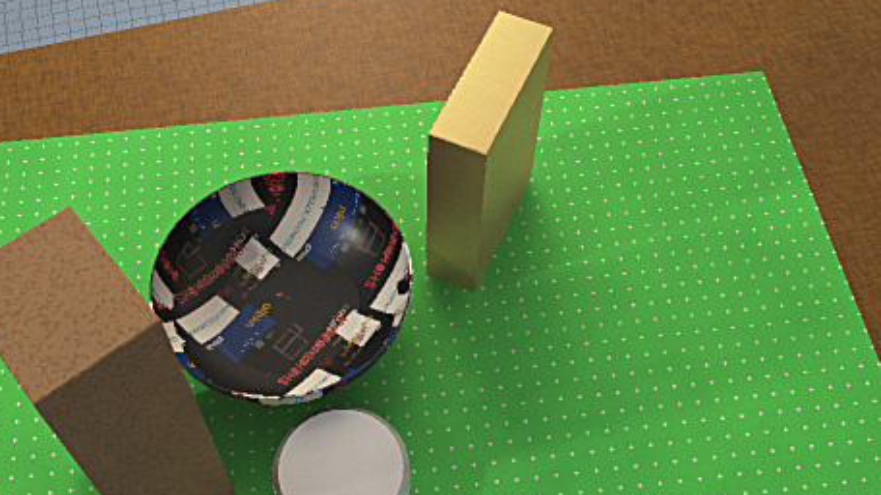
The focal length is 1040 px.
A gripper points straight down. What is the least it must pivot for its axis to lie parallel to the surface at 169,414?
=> 0°
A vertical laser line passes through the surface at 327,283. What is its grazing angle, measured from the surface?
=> 90°
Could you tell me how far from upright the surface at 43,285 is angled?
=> 90°
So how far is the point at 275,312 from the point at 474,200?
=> 17.6 cm
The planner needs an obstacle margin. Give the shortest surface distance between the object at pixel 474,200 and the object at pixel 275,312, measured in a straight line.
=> 1.4 cm
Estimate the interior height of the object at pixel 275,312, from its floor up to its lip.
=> 4.5 cm
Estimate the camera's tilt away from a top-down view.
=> 32°
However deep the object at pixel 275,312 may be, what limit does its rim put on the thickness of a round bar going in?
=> 17.3 cm
